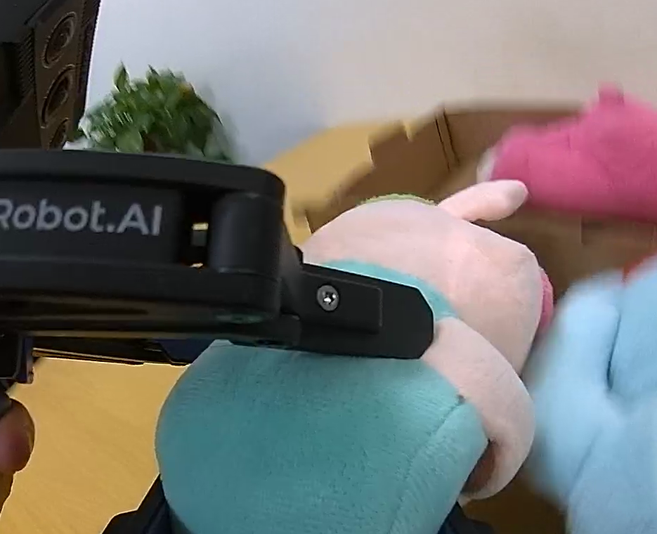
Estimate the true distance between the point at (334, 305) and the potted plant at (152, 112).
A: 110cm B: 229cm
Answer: A
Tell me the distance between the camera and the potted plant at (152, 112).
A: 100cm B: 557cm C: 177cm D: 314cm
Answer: A
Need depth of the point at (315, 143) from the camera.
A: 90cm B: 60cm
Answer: A
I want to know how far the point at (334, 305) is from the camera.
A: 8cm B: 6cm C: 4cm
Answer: A
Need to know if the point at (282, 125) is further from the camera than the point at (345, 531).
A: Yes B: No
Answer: A
